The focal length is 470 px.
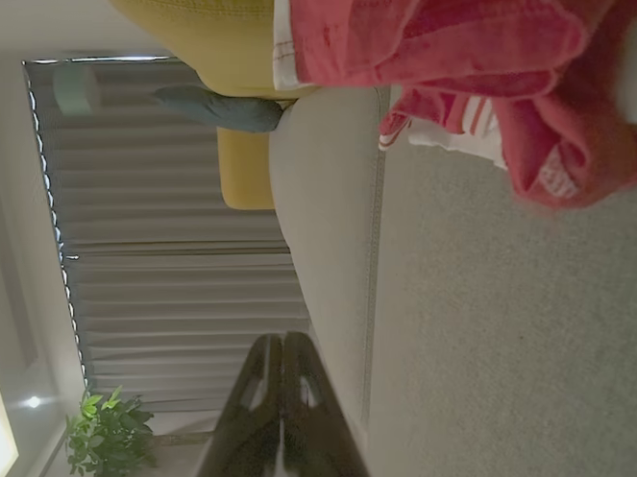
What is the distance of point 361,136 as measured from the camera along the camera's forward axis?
0.654 metres

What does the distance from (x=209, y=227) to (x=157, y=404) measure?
175.4 cm

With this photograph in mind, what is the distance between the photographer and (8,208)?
11.554 ft

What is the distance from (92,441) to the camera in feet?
10.309

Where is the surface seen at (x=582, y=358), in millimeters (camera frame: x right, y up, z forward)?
(90, -41, 164)

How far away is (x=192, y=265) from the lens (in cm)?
392.6

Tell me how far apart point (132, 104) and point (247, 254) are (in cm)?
142.6

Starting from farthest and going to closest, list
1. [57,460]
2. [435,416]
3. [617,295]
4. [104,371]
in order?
1. [104,371]
2. [57,460]
3. [435,416]
4. [617,295]

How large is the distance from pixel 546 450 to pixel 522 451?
0.051 feet

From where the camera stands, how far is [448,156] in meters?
0.267

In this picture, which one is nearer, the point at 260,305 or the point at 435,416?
the point at 435,416

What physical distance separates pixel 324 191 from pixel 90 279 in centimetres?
360.6

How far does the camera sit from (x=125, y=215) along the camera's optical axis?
3.773m

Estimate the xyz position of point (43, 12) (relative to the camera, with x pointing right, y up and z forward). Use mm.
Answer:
(-1074, 883, 1887)

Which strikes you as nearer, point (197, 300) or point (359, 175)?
point (359, 175)

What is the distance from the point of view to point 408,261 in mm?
326

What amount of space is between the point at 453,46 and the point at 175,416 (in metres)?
4.476

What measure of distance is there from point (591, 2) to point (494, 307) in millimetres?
140

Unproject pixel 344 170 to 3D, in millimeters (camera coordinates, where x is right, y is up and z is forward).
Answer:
(36, 95, 706)

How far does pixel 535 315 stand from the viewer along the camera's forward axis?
18.8 cm

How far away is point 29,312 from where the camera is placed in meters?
3.665

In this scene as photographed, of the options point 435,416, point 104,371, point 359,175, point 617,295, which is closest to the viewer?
point 617,295
